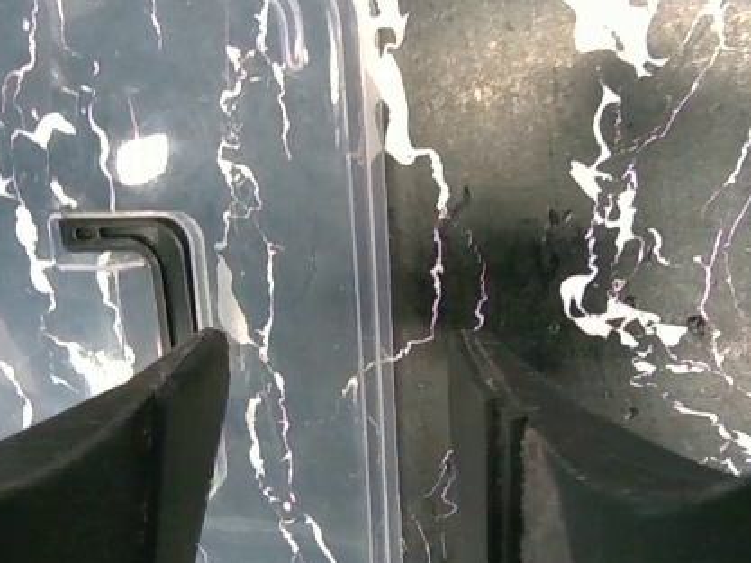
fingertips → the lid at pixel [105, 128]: 10.8 cm
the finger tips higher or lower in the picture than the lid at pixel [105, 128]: lower
